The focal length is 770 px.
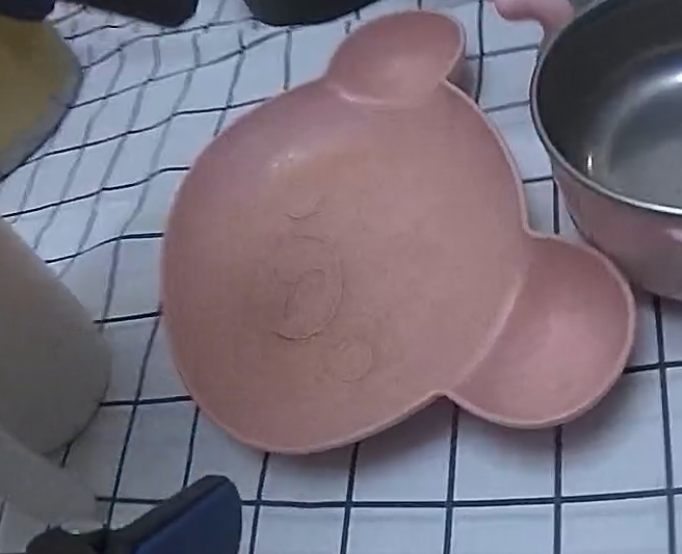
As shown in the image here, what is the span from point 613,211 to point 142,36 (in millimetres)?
423

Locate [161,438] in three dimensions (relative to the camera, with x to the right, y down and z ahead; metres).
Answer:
(-0.080, 0.069, 0.329)

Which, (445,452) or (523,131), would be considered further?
(523,131)

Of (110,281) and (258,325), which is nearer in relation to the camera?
(258,325)

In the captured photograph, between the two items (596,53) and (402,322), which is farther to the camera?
(402,322)

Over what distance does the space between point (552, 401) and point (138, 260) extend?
9.48 inches

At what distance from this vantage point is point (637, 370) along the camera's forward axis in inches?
10.22

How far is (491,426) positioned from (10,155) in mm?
399

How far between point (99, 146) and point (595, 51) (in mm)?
329

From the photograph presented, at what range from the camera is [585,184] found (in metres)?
0.226

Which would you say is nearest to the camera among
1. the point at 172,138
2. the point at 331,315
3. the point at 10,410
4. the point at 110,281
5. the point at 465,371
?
the point at 465,371

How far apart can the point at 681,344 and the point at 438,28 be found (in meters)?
0.198

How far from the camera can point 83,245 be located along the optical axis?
16.87 inches

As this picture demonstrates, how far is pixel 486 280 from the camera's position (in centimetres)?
29.2

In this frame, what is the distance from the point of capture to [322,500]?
0.921ft

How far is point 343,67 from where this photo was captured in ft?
1.247

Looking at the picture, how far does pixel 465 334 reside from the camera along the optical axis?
28.4 cm

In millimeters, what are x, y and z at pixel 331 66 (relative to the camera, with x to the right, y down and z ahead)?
(-7, -105, 378)

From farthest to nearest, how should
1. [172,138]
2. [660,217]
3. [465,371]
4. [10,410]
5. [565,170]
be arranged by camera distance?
[172,138], [10,410], [465,371], [565,170], [660,217]

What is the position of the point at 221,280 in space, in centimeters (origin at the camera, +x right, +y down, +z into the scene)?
(-5.4, 0.1, 34.7)

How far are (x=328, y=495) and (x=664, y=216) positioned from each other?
158 millimetres

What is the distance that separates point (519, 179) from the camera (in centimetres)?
28.9

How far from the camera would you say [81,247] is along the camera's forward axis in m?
0.429
